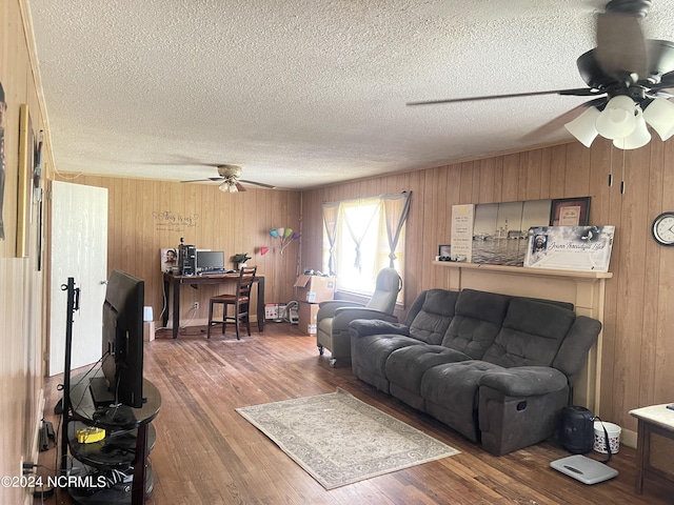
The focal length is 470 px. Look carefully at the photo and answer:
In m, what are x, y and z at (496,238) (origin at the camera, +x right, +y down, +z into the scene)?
(1.49, -0.13, 4.37)

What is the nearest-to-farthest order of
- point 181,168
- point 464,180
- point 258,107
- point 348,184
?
point 258,107 → point 464,180 → point 181,168 → point 348,184

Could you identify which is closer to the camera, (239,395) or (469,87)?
(469,87)

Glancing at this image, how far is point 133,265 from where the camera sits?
22.0ft

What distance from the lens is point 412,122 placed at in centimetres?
332

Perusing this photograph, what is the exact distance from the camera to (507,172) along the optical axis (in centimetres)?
432

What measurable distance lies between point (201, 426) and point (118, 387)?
57.1 inches

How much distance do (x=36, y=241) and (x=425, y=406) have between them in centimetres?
285

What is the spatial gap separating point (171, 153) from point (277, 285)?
3620mm

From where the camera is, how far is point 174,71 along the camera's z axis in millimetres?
2389

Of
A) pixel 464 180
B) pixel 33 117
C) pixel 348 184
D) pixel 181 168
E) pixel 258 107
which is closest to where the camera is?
pixel 33 117

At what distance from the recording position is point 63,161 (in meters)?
5.36

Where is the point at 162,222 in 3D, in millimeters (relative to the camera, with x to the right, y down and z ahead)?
(-2548, -439, 6855)

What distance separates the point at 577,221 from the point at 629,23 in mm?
2404

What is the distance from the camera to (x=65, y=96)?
2.84 m

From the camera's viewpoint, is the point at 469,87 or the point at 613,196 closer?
the point at 469,87

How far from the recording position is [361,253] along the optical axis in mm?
6539

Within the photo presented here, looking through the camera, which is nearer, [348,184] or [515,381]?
[515,381]

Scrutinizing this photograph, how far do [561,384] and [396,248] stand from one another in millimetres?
2793

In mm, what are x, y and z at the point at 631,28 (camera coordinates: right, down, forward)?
(956, -727, 1523)

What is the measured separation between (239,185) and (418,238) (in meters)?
2.28

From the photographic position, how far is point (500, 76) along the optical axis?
2.36 m

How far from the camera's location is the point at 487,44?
6.54 ft
